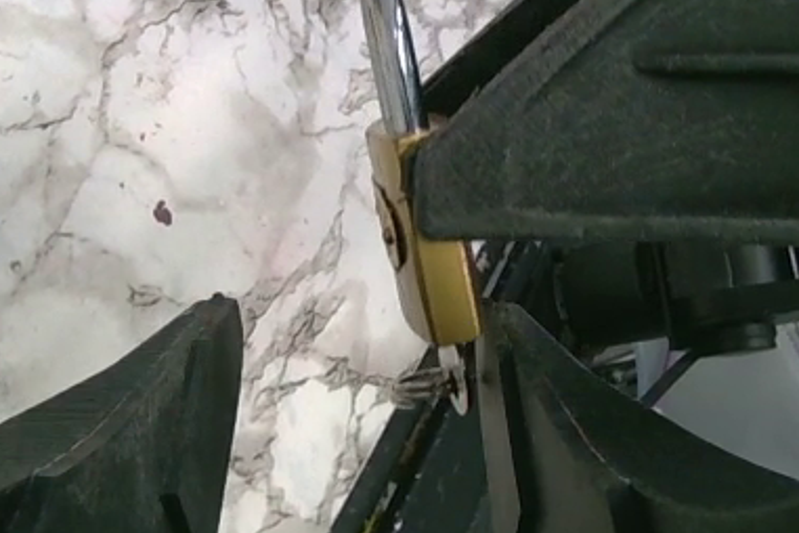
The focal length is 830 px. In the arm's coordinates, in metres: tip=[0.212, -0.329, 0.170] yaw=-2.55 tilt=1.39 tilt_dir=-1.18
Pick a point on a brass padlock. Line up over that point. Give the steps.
Brass padlock: pixel (437, 271)
Where the gripper would land: (357, 322)
Gap right in the picture ~ -0.019 m (measured parallel to the ground, though from here the point appears right of the landing spot)
Gap up in the picture ~ -0.004 m
Picture right, in the arm's axes = (cos(yaw), sin(yaw)) = (cos(-2.55), sin(-2.55)) = (-0.830, -0.558)
Picture up, in the arm's axes = (-sin(yaw), cos(yaw)) = (0.558, -0.830)
Move = gap right * picture right + gap up * picture up = -0.019 * (-0.830, -0.558) + (-0.004) * (0.558, -0.830) = (0.014, 0.014) m
Target = tip + move = (0.212, -0.329) + (0.014, 0.014) = (0.226, -0.315) m
Distance to move = sqrt(0.014**2 + 0.014**2) = 0.01980 m
Already lined up (within 0.02 m)? 0.01980 < 0.02, so yes
